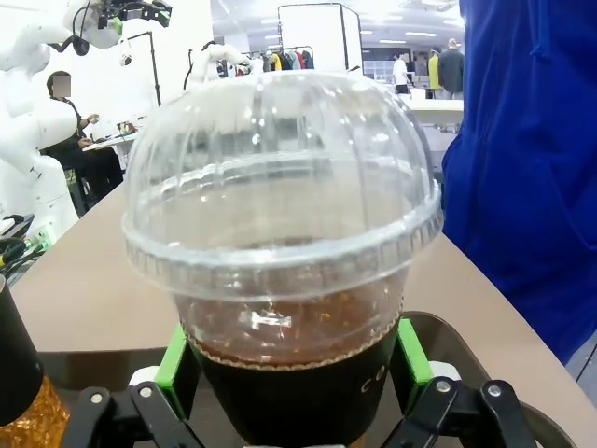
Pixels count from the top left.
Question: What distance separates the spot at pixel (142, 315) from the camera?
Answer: That's 29.5 centimetres.

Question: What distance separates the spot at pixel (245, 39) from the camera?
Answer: That's 463.8 centimetres.

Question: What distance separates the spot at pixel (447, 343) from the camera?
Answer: That's 20.2 centimetres.

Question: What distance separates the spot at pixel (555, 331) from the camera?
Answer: That's 34.9 centimetres.

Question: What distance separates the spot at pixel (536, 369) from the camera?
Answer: That's 18.8 centimetres.

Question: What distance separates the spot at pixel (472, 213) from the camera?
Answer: That's 42.9 centimetres.

